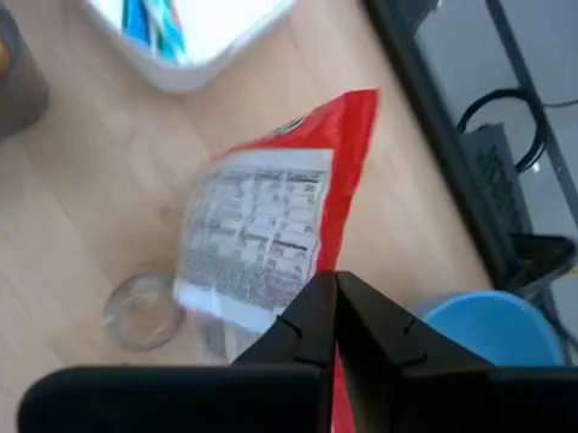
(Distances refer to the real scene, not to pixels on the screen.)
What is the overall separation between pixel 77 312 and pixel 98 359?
0.105ft

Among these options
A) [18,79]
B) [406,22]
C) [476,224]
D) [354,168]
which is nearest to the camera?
[354,168]

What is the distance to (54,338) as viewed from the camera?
234 millimetres

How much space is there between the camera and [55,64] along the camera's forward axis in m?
0.23

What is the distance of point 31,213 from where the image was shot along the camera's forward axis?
231 mm

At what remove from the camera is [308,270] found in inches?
4.51

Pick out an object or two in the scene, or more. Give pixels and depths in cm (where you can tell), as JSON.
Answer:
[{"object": "red snack packet", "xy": [267, 235], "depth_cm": 12.9}, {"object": "blue bowl", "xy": [499, 325], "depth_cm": 27.3}, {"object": "small clear cup", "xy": [143, 308]}]

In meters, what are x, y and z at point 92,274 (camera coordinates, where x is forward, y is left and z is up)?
(0.240, 0.121, -0.036)

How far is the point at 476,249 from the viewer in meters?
0.33

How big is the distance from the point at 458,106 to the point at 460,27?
283 millimetres

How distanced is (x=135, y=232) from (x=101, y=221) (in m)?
0.02

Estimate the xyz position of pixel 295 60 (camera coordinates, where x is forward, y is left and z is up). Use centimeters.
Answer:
(28.0, -0.5, 11.2)

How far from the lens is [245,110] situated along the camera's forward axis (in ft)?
0.88

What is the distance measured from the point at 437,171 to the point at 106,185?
24.6cm

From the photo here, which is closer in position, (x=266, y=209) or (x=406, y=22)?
(x=266, y=209)

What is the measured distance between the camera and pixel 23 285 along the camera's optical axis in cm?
22.9

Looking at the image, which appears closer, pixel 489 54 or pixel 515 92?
pixel 515 92

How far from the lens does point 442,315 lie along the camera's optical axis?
272 mm
